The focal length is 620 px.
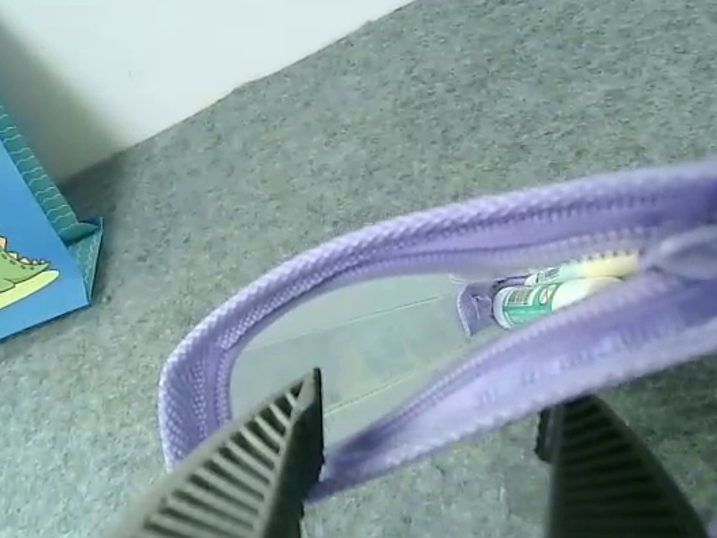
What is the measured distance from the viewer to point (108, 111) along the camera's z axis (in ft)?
1.591

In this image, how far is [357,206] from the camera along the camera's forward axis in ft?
1.244

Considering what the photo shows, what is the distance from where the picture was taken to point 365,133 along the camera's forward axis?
1.344 ft

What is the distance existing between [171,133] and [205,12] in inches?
3.90

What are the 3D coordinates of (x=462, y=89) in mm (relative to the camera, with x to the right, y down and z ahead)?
(66, -114, 395)

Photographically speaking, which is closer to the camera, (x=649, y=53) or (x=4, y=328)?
(x=649, y=53)

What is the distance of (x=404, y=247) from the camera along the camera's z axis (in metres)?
0.109

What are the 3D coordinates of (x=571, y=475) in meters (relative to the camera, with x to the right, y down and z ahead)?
(0.032, 0.031, 0.091)

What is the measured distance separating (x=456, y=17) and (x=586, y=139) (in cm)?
15.2

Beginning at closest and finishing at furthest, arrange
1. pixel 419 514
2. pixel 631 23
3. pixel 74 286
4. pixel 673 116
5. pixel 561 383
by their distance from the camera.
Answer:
pixel 561 383, pixel 419 514, pixel 673 116, pixel 631 23, pixel 74 286

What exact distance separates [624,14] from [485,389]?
0.350 meters

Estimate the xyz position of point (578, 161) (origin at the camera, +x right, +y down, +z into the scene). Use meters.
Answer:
(0.118, -0.058, 0.332)

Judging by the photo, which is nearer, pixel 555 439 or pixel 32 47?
pixel 555 439

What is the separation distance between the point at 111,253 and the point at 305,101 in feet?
0.583

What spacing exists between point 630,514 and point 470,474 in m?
0.198

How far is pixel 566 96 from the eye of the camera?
358 mm

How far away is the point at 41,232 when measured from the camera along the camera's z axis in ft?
1.341

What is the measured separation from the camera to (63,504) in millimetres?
352

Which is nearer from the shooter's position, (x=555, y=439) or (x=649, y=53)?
(x=555, y=439)

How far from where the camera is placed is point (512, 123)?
14.33 inches

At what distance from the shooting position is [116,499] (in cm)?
33.9

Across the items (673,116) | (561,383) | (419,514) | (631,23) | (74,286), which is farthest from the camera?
(74,286)

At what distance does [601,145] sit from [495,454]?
17.5cm
